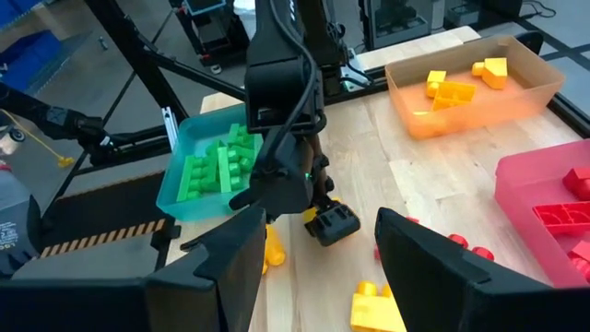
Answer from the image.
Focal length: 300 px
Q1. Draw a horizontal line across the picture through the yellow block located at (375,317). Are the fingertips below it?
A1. no

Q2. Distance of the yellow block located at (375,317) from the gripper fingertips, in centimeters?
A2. 30.2

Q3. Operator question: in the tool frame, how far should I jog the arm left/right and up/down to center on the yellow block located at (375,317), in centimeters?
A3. right: 8.3, then down: 23.4

